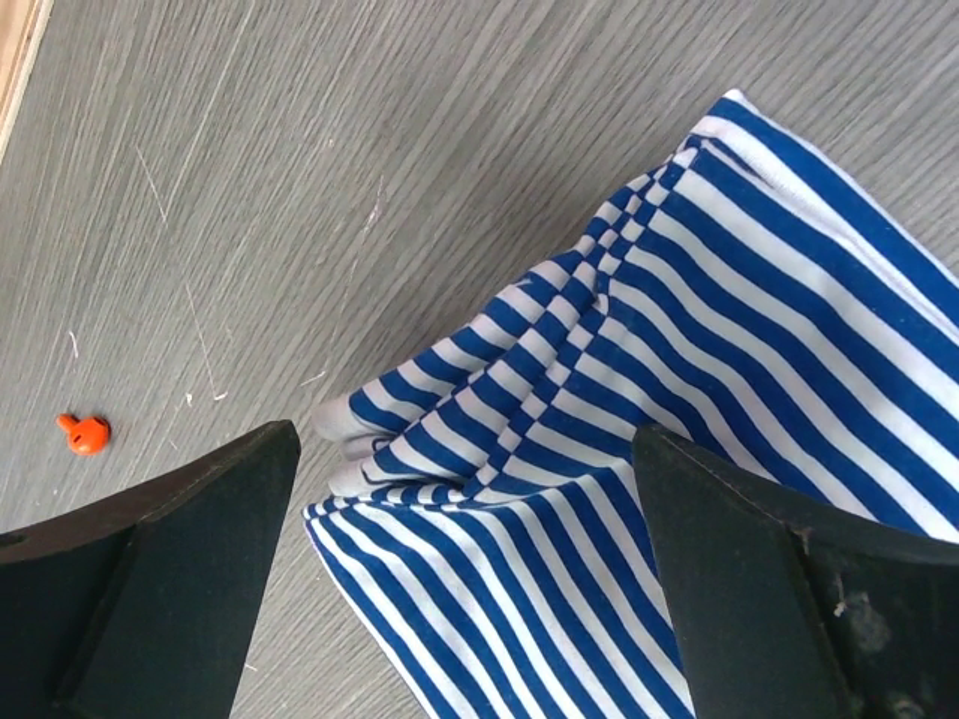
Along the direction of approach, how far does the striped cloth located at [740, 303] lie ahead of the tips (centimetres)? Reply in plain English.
0.7 centimetres more.
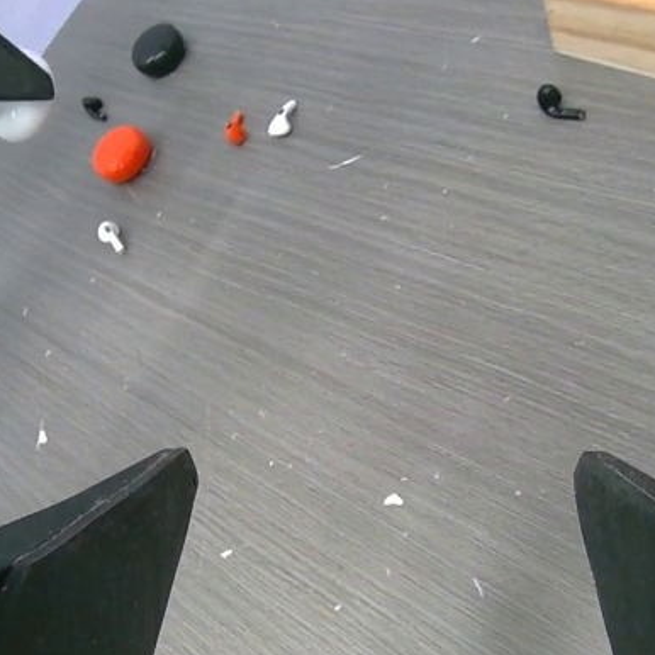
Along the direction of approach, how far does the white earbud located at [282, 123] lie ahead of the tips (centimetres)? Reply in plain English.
37.6 centimetres more.
